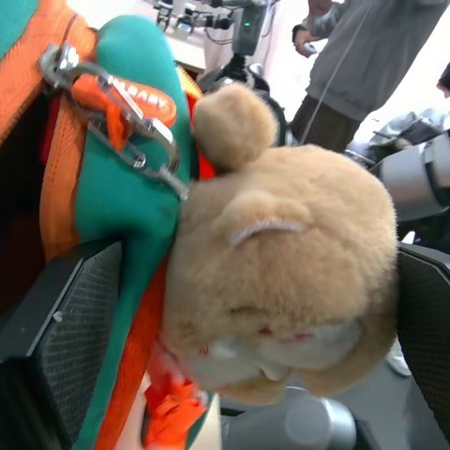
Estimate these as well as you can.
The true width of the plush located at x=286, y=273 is 5.4 centimetres.
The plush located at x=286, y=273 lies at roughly 8.5 centimetres from the camera.
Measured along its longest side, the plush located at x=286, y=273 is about 7.8 centimetres.
